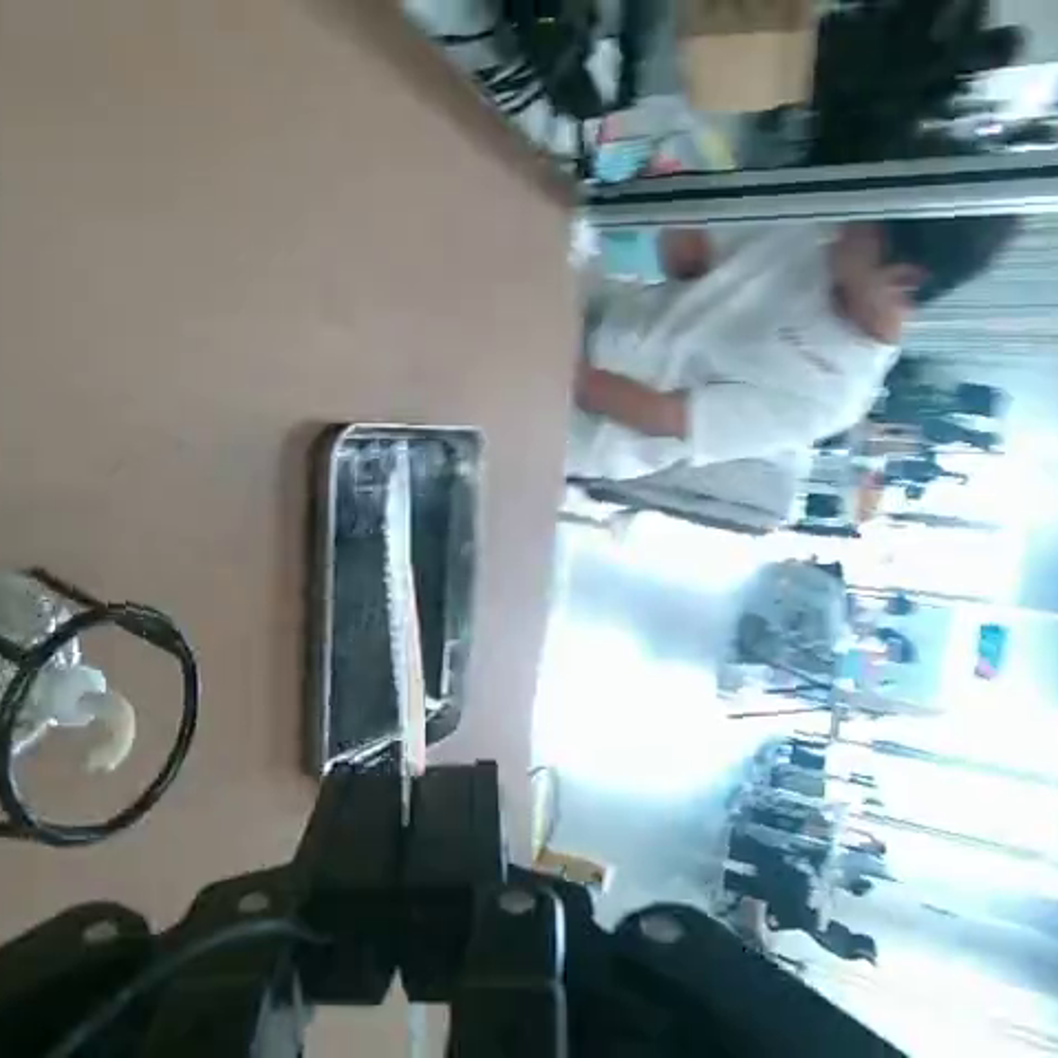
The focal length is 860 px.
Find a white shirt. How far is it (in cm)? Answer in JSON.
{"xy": [776, 373], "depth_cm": 140.9}
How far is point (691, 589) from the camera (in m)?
4.912
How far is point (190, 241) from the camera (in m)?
0.450
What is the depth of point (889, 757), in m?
6.021
